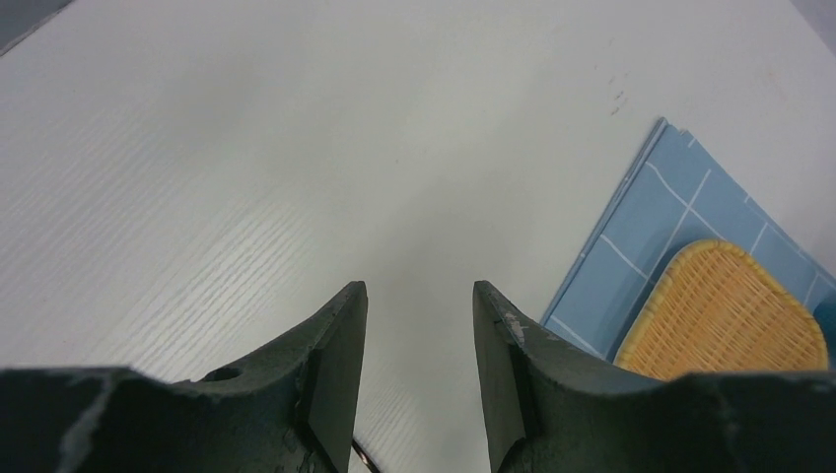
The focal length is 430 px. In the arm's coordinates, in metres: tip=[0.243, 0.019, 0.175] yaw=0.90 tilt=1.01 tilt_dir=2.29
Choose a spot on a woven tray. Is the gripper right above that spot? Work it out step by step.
Woven tray: pixel (721, 322)
Spot straight below the gripper: (360, 287)
Error right in the image ≈ 0.320 m
Error up in the image ≈ -0.035 m
Image right, in the arm's axes = (cos(yaw), sin(yaw)) = (cos(0.90), sin(0.90)) = (0.622, 0.783)
Image up, in the arm's axes = (-sin(yaw), cos(yaw)) = (-0.783, 0.622)
Move = error right * image right + error up * image up = 0.320 * (0.622, 0.783) + (-0.035) * (-0.783, 0.622) = (0.226, 0.229) m
Target = tip + move = (0.243, 0.019) + (0.226, 0.229) = (0.469, 0.248) m
Length of the move = sqrt(0.226^2 + 0.229^2) = 0.322 m
Lined up (within 0.02 m)? 0.322 >= 0.02, so no
